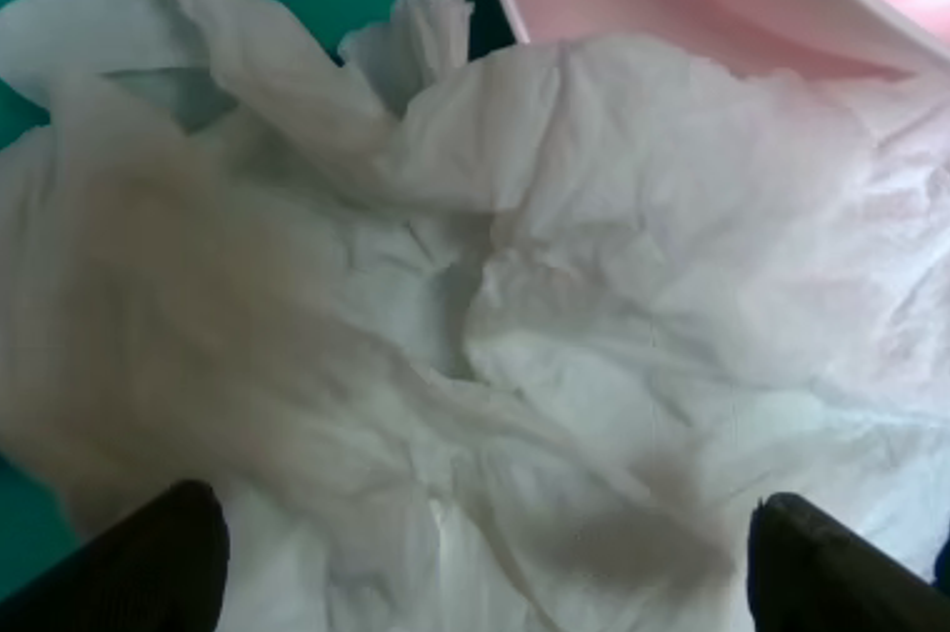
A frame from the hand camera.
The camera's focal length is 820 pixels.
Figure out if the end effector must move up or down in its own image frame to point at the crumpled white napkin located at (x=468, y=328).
Going by the hand-eye camera, the hand must shift toward the crumpled white napkin located at (x=468, y=328) up.

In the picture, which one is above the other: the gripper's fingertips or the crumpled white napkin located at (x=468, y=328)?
In the picture, the crumpled white napkin located at (x=468, y=328) is above the gripper's fingertips.

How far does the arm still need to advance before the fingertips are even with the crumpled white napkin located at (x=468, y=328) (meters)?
Along the gripper's pointing direction, the crumpled white napkin located at (x=468, y=328) lies ahead of the fingertips by 0.013 m.

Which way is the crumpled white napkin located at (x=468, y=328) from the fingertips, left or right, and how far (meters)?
The left/right gap between the gripper fingers and the crumpled white napkin located at (x=468, y=328) measures 0.002 m to the left.

